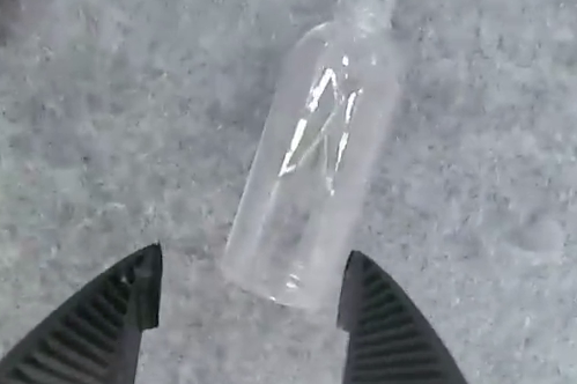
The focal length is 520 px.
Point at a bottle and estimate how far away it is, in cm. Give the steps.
Pixel: (335, 98)
Opposite edges: (266, 121), (376, 157)
Apparent size = √((376 − 266)² + (157 − 121)²) = 116 px
Physical size ≈ 5.0 cm
Distance from the camera = focal length × physical size / apparent size = 520 × 5.0 / 116 = 22.4 cm
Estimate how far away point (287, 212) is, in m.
0.213
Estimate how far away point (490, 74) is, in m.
0.226
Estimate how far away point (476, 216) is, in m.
0.232
